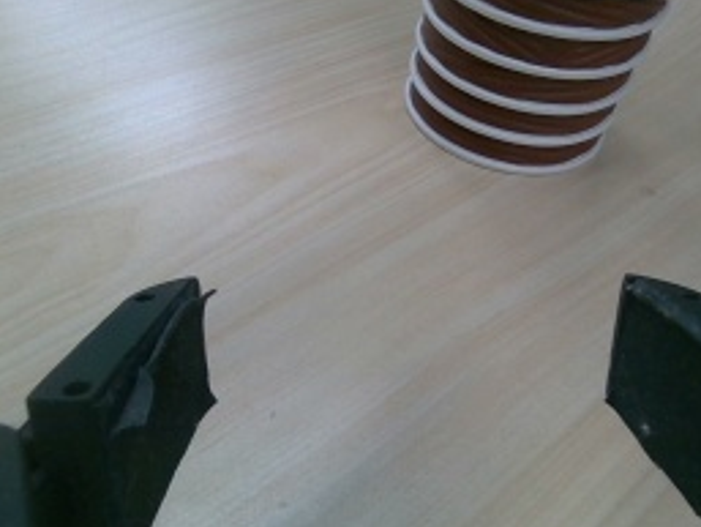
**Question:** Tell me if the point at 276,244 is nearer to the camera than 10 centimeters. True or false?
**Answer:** false

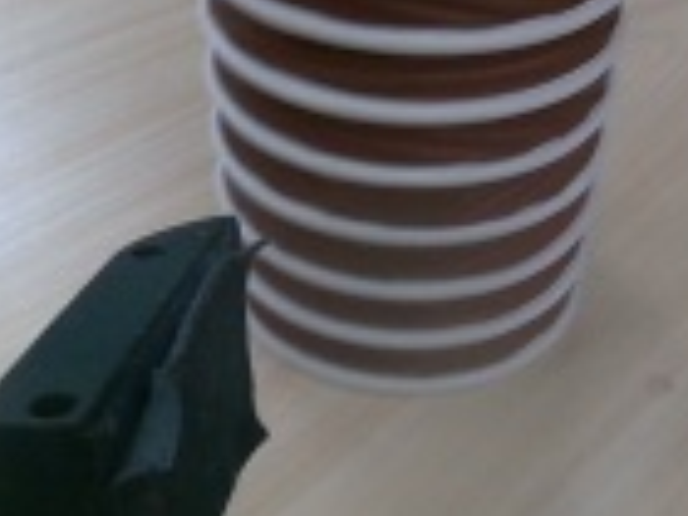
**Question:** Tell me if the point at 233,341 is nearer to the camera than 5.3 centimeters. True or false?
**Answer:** false

